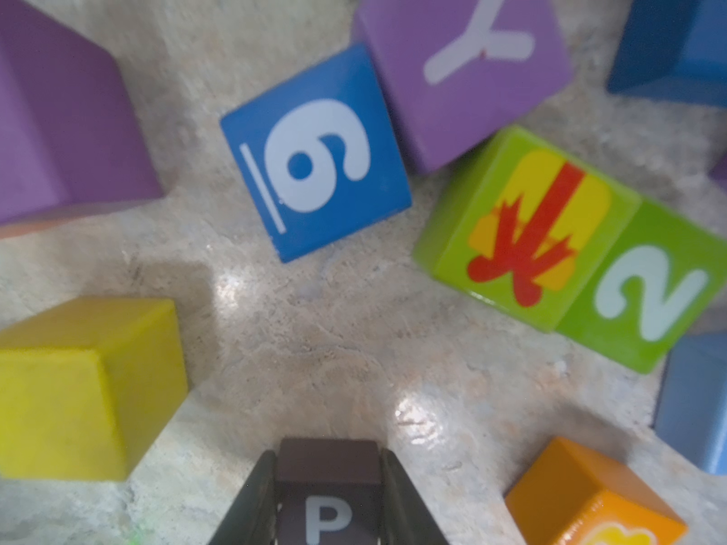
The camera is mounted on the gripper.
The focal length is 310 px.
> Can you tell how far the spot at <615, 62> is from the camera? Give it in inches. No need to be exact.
~3 in
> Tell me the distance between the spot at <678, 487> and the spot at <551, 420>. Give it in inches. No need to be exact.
~2 in
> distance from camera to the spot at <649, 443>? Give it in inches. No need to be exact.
~4 in
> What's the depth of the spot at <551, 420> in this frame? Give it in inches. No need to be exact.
~4 in
